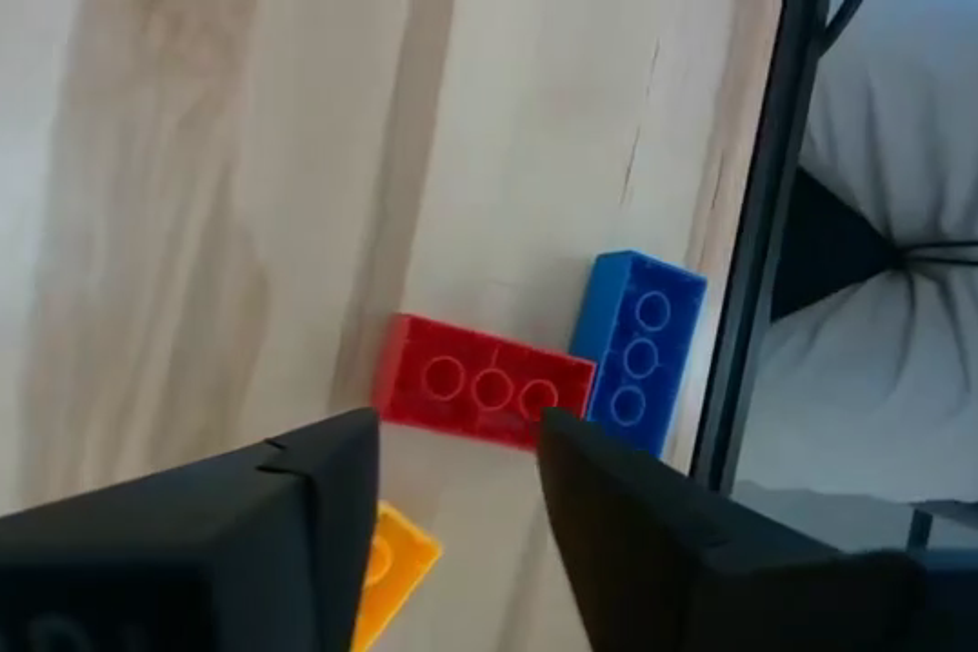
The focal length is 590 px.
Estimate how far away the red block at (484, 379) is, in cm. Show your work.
True size ≈ 3.1 cm
Edge pixels: (470, 435), (495, 336)
Size in pixels = √((495 − 470)² + (435 − 336)²) = 102 px
Depth = focal length × true size ÷ size in pixels = 590 × 3.1 ÷ 102 = 17.9 cm
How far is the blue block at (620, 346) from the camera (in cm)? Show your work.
True size ≈ 3.8 cm
Edge pixels: (573, 334), (683, 363)
Size in pixels = √((683 − 573)² + (363 − 334)²) = 114 px
Depth = focal length × true size ÷ size in pixels = 590 × 3.8 ÷ 114 = 19.7 cm
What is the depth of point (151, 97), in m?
0.166
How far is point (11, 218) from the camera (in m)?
0.158
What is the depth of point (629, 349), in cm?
19.7
